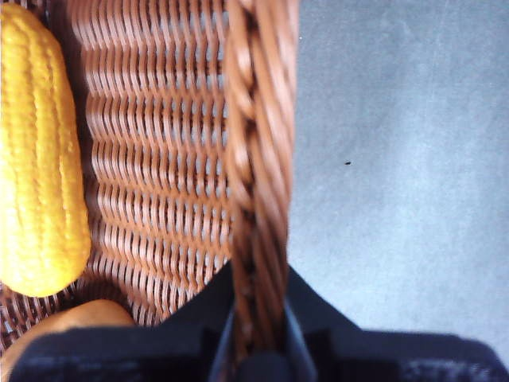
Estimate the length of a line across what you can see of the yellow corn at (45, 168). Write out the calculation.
Actual size: about 14.3 cm
Opposite edges: (45, 28), (45, 296)
Apparent size = 296 - 28 = 268 px
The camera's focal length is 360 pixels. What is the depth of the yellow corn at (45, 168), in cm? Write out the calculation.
Depth = focal length * actual size / apparent size = 360 * 14.3 / 268 = 19.2 cm
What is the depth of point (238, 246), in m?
0.092
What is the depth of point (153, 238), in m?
0.189
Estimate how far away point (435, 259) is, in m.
0.336
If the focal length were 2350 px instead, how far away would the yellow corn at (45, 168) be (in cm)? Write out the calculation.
Depth = focal length * actual size / apparent size = 2350 * 14.3 / 268 = 125.4 cm
